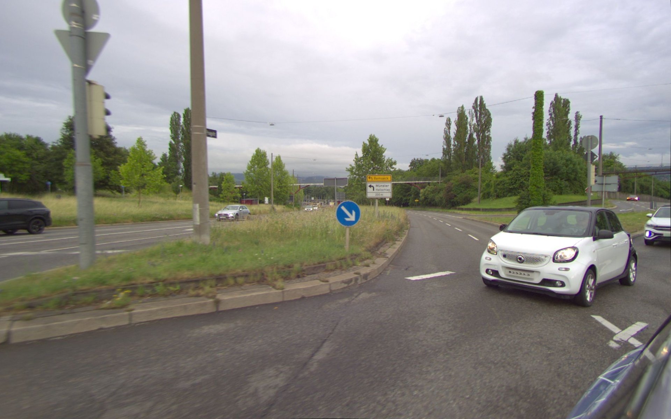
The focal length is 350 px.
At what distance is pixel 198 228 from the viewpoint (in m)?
8.59

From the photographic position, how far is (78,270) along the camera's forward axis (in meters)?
4.91

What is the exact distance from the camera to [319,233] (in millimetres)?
9977

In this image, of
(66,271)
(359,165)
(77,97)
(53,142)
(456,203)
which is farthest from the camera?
(456,203)

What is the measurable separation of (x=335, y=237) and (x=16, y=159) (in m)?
70.1

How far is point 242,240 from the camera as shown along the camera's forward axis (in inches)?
382

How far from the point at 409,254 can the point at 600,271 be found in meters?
5.21

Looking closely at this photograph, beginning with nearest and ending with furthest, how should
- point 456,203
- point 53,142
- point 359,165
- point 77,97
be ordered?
point 77,97 < point 359,165 < point 53,142 < point 456,203

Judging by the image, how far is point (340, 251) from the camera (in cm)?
751

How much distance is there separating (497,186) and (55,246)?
5973 centimetres

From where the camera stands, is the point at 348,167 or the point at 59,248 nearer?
the point at 59,248

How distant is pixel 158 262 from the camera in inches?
236

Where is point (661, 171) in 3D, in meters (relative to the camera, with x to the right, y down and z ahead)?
(75.40, -7.44, 79.20)

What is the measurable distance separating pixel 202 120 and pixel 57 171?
216 feet

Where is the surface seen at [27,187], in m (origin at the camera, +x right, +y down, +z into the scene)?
(-52.09, -2.98, 59.61)

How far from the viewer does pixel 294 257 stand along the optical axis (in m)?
6.59

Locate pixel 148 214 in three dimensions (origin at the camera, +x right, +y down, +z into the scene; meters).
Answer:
(-14.90, 0.68, 28.32)

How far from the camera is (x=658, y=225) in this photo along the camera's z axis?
13.2m

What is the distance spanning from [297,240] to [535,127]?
1293 inches

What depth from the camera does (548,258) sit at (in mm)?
5455

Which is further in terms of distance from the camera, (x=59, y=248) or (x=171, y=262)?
(x=59, y=248)

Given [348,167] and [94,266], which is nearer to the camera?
[94,266]

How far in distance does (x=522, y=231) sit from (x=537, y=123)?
32569mm
